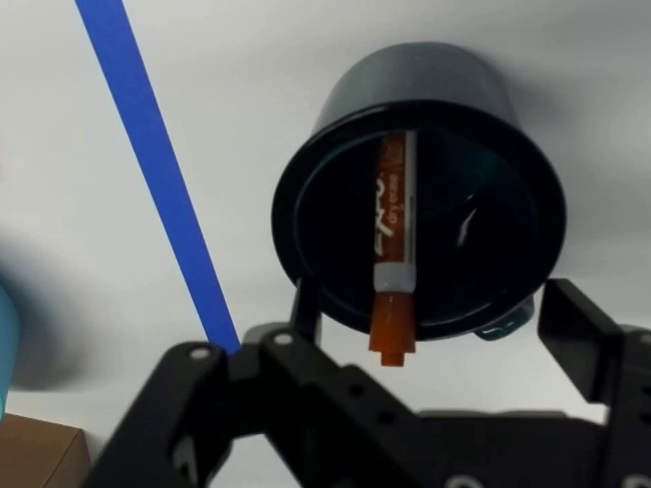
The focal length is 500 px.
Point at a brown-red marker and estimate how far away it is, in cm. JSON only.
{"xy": [395, 216], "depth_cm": 19.0}
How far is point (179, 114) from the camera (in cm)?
26.1
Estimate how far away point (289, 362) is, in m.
0.110
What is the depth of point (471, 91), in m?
0.163
